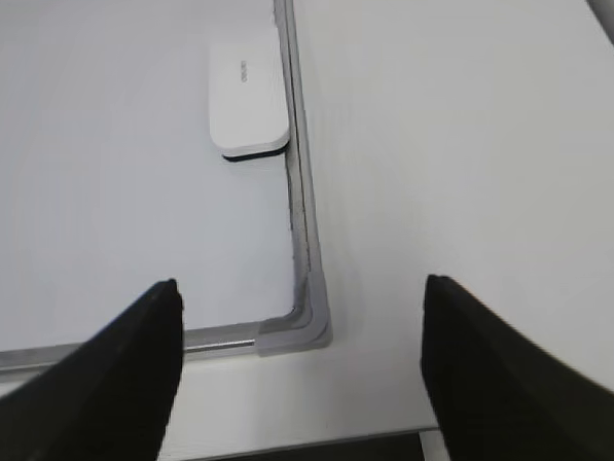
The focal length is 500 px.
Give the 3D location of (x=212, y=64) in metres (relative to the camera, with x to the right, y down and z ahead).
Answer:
(-0.083, -0.146, 0.437)

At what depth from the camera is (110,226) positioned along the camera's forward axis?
377 millimetres

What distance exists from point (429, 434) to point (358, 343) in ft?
0.210

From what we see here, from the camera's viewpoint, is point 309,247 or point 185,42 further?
point 185,42

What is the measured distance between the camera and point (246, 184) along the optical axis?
38.1cm

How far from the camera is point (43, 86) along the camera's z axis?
1.517 feet

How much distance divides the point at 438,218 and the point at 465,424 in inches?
10.81

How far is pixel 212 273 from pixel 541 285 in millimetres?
216

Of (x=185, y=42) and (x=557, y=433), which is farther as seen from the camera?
(x=185, y=42)

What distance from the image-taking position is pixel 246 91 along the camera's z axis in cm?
40.3

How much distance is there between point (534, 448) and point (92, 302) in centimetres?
32.8

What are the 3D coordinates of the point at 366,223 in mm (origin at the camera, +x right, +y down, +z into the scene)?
(43, -5, 364)

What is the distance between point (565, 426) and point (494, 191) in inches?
12.71

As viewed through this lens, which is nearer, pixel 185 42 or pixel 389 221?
pixel 389 221

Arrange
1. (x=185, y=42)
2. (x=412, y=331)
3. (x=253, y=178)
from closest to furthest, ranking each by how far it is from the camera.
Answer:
(x=412, y=331) < (x=253, y=178) < (x=185, y=42)

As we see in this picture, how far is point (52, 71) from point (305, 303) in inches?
13.46

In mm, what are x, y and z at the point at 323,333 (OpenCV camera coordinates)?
(10, 64, 315)

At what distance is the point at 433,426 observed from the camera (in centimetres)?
29.4

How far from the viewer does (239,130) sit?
0.382 metres

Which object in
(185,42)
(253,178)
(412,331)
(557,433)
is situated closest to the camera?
(557,433)

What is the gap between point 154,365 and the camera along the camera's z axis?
0.329 ft

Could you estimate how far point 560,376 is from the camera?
80 millimetres

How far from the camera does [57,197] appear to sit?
15.60 inches
